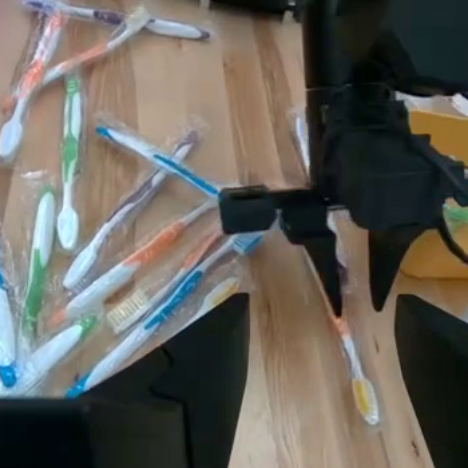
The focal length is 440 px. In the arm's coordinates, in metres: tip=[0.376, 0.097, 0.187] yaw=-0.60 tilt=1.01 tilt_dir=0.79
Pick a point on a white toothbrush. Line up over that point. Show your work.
White toothbrush: at (72, 114)
Where the gripper would land: (209, 450)
Gap right in the image ≈ -0.144 m
Gap up in the image ≈ 0.248 m
Image right, in the arm's axes = (cos(yaw), sin(yaw)) = (cos(-0.60), sin(-0.60)) = (0.825, -0.565)
Image up, in the arm's axes = (-sin(yaw), cos(yaw)) = (0.565, 0.825)
Move = gap right * image right + gap up * image up = -0.144 * (0.825, -0.565) + 0.248 * (0.565, 0.825) = (0.021, 0.286) m
New position = tip + move = (0.376, 0.097) + (0.021, 0.286) = (0.397, 0.383) m
Length of the move = sqrt(0.021^2 + 0.286^2) = 0.287 m
Already lined up (within 0.02 m)? 0.287 >= 0.02, so no
